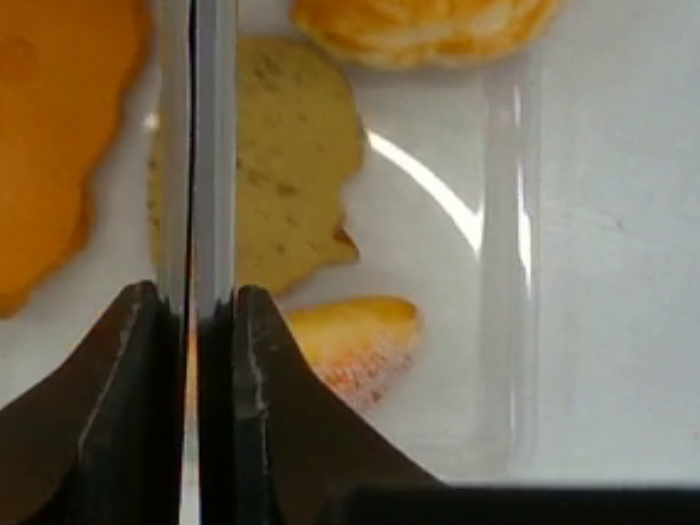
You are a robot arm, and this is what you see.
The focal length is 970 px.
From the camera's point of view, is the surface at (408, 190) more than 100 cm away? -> no
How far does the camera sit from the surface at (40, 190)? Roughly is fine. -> 37 cm from the camera.
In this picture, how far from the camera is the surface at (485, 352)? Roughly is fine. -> I'd say 42 cm.
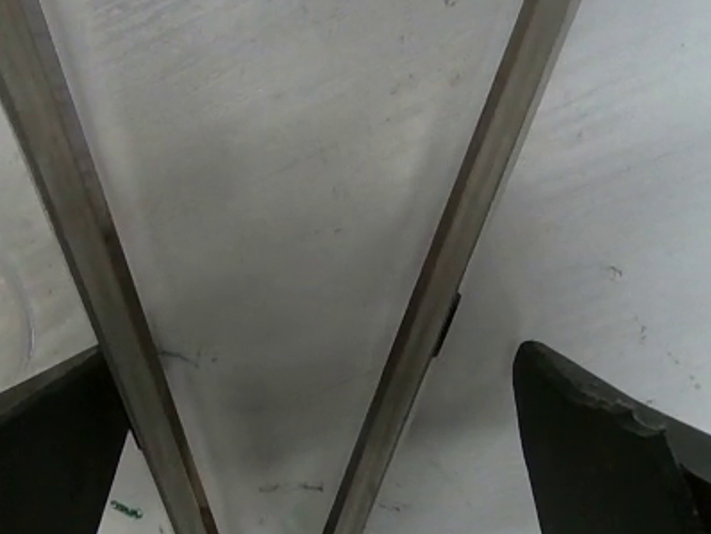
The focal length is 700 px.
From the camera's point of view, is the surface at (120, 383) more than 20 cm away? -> no
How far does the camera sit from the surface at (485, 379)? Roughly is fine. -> 16 cm from the camera.
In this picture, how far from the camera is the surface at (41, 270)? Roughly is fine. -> I'd say 14 cm.
